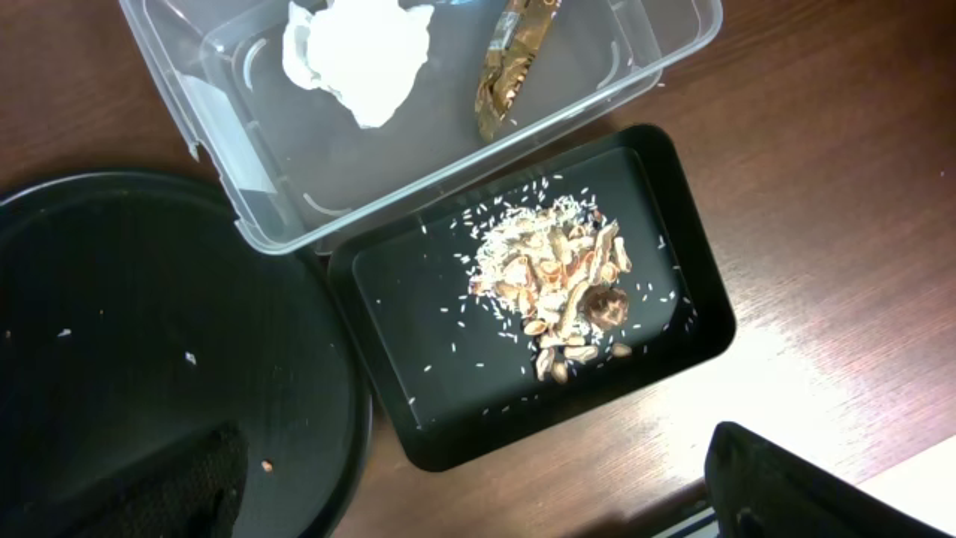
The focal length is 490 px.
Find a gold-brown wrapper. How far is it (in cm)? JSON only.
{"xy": [523, 27], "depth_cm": 35.4}
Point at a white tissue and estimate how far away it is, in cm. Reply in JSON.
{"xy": [353, 45], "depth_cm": 31.3}
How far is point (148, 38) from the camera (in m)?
0.277
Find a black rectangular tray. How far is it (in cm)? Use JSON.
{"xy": [466, 398], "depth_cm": 39.9}
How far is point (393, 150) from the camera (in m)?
0.382
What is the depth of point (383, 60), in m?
0.323
